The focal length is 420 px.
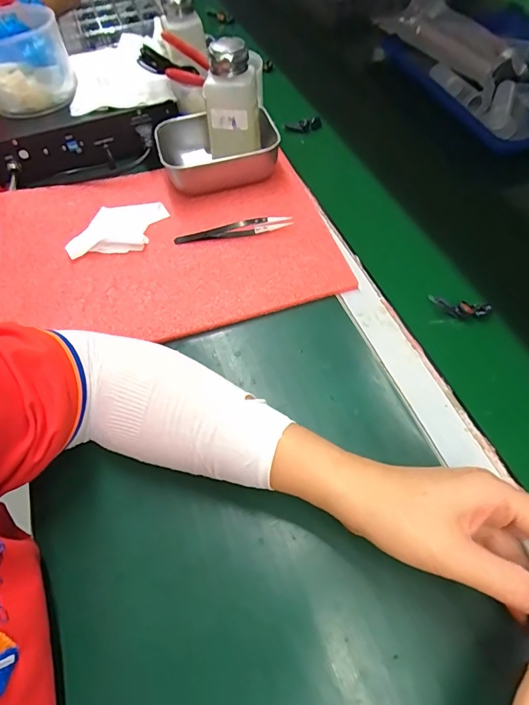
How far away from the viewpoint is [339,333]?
1.253ft

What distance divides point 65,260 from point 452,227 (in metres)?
0.640

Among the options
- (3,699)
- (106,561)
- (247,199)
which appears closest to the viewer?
(3,699)

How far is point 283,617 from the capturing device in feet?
0.879

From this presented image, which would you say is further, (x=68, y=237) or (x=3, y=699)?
(x=68, y=237)

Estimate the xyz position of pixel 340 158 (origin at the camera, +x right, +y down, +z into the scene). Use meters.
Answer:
(0.115, -0.296, 0.640)

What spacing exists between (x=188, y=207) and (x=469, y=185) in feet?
1.636

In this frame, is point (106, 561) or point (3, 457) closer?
point (3, 457)

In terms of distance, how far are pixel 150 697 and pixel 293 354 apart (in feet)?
0.842

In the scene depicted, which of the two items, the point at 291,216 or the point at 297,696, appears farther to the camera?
the point at 291,216

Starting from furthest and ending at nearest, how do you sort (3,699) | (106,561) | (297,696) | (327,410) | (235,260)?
(235,260)
(327,410)
(106,561)
(297,696)
(3,699)

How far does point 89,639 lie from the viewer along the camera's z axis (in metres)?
0.272

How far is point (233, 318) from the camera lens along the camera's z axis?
396mm

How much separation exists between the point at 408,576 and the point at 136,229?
1.326 ft

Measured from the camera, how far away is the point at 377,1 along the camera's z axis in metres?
0.759

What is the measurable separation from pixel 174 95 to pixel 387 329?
385 millimetres

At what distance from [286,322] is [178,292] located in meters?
0.111

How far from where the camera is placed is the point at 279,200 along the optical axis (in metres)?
0.479

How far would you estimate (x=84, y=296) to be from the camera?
0.416m

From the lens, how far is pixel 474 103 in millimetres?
554

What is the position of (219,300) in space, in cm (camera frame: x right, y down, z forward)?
(-4.3, -5.0, 40.2)

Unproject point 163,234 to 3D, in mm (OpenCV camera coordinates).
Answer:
(-110, -128, 457)

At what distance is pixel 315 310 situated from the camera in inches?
15.76
